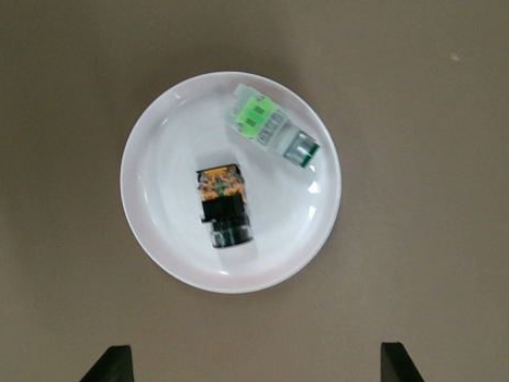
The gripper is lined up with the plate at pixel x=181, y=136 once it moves 76 mm left and 88 mm up.
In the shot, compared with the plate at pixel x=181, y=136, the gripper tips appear lower.
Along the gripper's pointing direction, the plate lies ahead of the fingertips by 209 mm.
